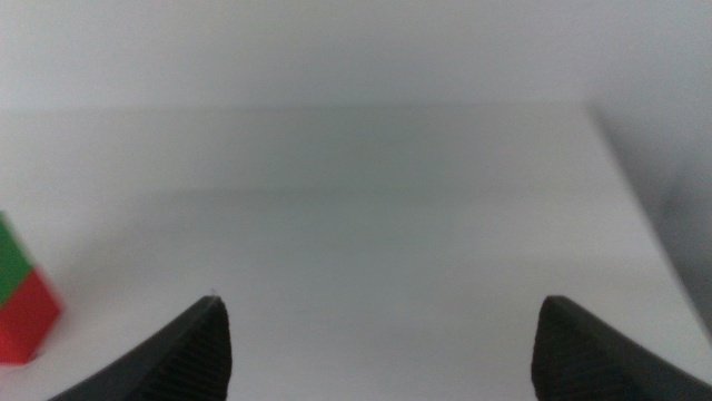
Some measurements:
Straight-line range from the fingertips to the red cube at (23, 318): 13 inches.
